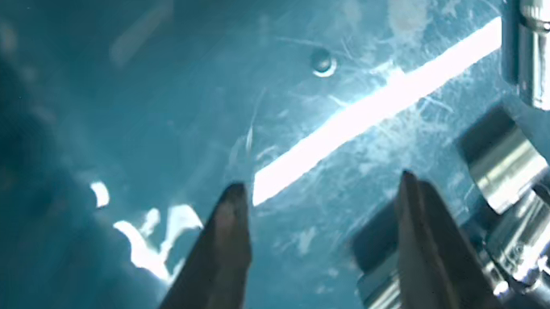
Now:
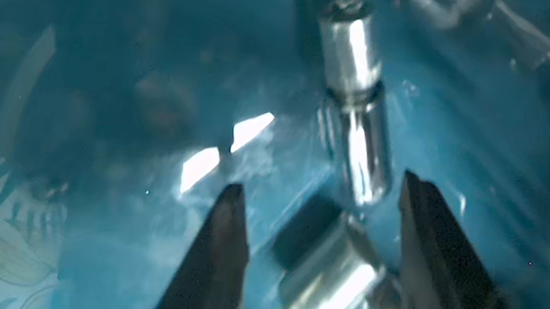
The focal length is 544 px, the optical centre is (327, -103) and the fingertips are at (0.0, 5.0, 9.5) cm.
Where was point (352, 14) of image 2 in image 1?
out of view
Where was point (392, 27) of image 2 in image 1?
out of view
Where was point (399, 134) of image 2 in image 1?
out of view
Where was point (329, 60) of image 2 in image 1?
out of view
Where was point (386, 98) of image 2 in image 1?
out of view
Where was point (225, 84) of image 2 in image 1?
[447, 8]
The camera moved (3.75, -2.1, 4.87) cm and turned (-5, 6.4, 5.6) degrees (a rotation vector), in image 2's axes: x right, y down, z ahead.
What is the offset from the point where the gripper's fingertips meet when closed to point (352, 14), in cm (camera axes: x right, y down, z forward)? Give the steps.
Same point in image 1: out of view, so can't triangulate
Estimated depth ≈ 9.9 cm
Right of the camera = (x - centre x) · depth / focal length = (352 - 327) · 9.9 / 544 = 0.5 cm
Down from the camera = (y - centre y) · depth / focal length = (14 - (-103)) · 9.9 / 544 = 2.1 cm
From the fingertips = (right, down, depth) - fingertips = (0.5, 2.1, 9.9) - (0.0, 5.0, 9.5) = (0.5, -2.9, 0.4) cm
Would closing now pinch that exact spot? no
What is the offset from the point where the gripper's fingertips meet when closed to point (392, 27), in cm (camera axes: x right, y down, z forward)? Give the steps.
Same point in image 1: out of view, so can't triangulate
Estimated depth ≈ 10.2 cm
Right of the camera = (x - centre x) · depth / focal length = (392 - 327) · 10.2 / 544 = 1.2 cm
Down from the camera = (y - centre y) · depth / focal length = (27 - (-103)) · 10.2 / 544 = 2.4 cm
From the fingertips = (right, down, depth) - fingertips = (1.2, 2.4, 10.2) - (0.0, 5.0, 9.5) = (1.2, -2.6, 0.7) cm
Would closing now pinch that exact spot? no
